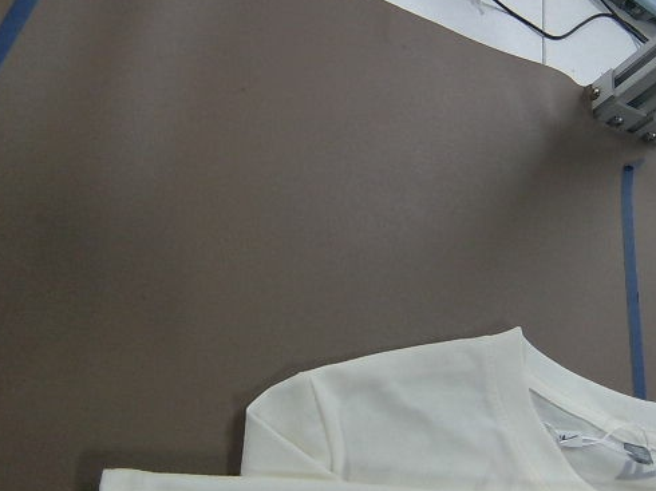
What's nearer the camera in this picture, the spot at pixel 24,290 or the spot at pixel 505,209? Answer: The spot at pixel 24,290.
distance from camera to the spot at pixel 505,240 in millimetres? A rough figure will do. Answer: Depth: 380 mm.
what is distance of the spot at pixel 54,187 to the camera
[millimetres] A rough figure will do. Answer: That's 295 mm.
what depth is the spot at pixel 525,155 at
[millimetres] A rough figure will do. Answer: The camera is 414 mm from the spot at pixel 525,155.
